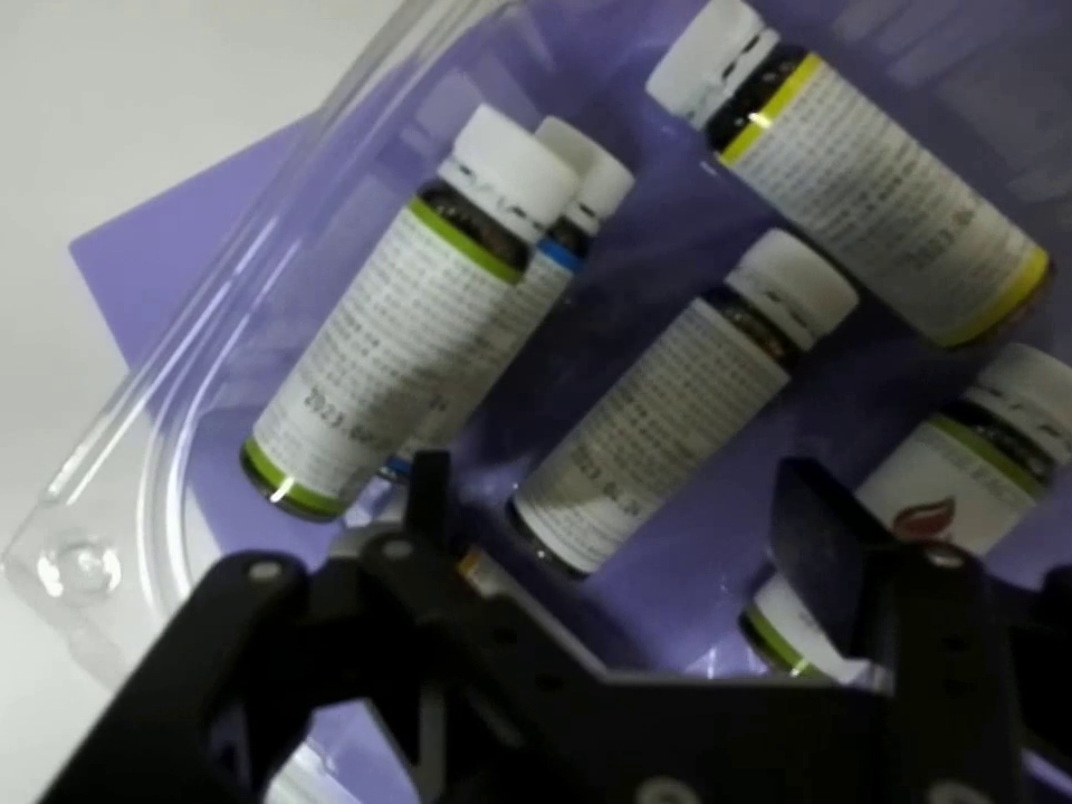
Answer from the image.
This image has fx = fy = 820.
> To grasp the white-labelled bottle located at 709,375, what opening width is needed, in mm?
22 millimeters.
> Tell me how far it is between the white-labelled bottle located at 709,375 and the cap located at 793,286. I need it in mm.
21 millimeters.
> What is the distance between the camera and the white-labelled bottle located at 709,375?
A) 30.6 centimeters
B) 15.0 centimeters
B
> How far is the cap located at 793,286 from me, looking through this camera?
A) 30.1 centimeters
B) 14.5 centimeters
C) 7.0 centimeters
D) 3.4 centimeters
B
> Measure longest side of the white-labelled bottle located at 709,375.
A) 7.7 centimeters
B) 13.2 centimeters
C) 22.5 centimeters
A
